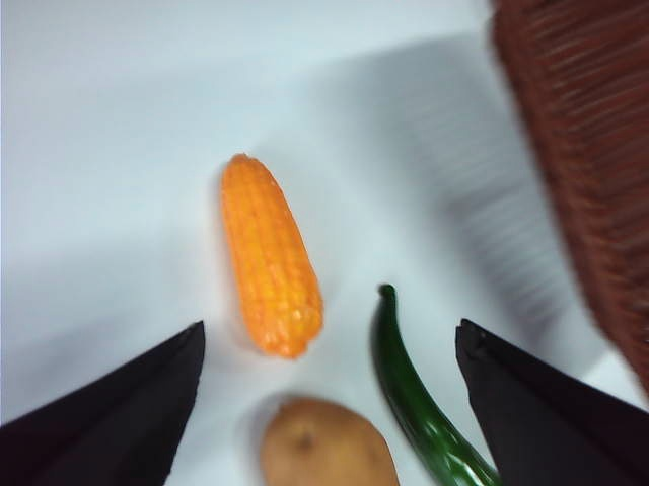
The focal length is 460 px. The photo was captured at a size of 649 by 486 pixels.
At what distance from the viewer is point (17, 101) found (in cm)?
31.2

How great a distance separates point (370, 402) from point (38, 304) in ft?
0.689

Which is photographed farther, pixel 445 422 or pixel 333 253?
pixel 333 253

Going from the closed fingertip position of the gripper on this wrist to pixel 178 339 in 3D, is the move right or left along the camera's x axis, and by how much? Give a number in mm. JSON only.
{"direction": "left", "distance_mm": 39}

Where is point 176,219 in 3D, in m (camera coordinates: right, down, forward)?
(-0.106, -0.017, 0.315)

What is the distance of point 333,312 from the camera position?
323mm

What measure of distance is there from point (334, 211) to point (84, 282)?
0.581ft

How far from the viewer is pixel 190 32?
0.389 metres

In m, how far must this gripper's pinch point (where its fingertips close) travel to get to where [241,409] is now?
0.173

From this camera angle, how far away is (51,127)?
0.313m

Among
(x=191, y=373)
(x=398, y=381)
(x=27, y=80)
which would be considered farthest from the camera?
(x=27, y=80)

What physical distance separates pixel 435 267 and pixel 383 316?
0.230 ft

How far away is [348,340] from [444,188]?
167 mm

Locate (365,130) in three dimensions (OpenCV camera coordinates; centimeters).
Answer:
(2.9, -10.0, 40.4)

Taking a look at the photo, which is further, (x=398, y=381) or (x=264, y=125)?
(x=264, y=125)

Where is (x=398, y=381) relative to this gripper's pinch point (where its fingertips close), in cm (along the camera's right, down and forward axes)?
(4.1, 6.0, 15.8)

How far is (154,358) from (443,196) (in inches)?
12.96

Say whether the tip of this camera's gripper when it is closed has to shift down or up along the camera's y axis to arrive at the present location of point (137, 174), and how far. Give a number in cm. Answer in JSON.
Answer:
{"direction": "up", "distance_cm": 7.5}

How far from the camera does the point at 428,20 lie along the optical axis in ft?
1.675

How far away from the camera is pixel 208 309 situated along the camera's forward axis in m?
0.297

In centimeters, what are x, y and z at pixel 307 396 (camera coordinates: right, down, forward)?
(-1.6, 9.8, 29.4)

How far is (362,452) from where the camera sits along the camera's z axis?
0.733 ft

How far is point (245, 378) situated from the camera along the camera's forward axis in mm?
287

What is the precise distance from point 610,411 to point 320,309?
0.199 m

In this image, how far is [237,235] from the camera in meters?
0.279

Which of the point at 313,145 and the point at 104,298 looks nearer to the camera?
the point at 104,298

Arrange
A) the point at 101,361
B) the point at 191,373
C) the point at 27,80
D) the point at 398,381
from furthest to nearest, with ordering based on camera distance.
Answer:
the point at 27,80 > the point at 398,381 > the point at 101,361 > the point at 191,373
